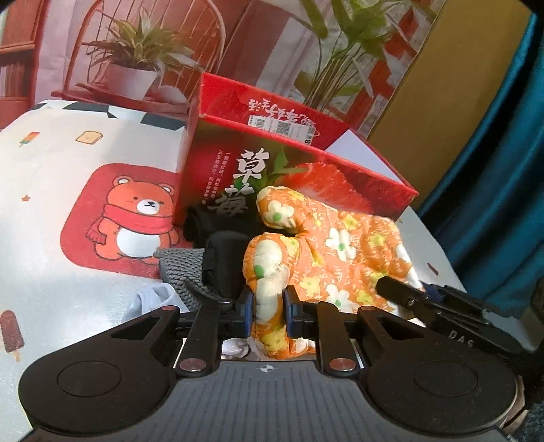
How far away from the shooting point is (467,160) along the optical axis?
0.564 metres

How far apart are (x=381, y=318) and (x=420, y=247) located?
49.0cm

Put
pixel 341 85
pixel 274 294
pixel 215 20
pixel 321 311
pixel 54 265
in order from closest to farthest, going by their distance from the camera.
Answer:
pixel 321 311 < pixel 274 294 < pixel 54 265 < pixel 215 20 < pixel 341 85

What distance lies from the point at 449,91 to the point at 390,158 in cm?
30.6

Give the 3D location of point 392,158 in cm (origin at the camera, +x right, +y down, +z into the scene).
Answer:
(39.6, -22.5, 71.5)

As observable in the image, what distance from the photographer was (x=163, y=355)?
70mm

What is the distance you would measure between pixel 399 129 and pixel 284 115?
46.6 centimetres

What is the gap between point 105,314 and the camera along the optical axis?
0.162 metres

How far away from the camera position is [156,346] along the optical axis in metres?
0.068

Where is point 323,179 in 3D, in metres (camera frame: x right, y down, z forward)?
(0.058, -0.052, 0.255)

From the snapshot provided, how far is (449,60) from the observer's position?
0.474m

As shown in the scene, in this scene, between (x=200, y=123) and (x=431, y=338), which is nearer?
(x=431, y=338)

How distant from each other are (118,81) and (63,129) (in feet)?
0.917

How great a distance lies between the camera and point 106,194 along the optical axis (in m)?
0.248

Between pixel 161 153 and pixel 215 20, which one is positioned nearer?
pixel 161 153

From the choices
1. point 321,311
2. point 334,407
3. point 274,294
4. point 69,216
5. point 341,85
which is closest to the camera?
point 334,407

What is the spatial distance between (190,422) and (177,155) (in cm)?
37.9

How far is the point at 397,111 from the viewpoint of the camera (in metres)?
0.638

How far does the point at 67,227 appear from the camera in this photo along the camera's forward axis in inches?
7.66

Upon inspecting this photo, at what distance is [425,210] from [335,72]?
19.89 inches

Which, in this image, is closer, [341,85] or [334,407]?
[334,407]

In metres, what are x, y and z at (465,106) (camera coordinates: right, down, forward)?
(0.594, -0.366, 0.517)

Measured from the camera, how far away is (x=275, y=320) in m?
0.131
